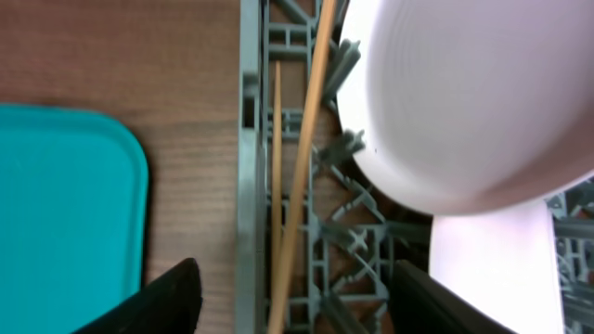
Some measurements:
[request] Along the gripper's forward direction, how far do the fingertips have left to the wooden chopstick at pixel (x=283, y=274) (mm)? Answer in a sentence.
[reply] The remaining forward travel before the fingers are even with the wooden chopstick at pixel (x=283, y=274) is 89 mm.
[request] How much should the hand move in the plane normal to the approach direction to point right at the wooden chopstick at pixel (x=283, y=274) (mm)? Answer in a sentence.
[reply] The sideways and vertical offset from the gripper's axis to the wooden chopstick at pixel (x=283, y=274) is 8 mm left and 86 mm down.
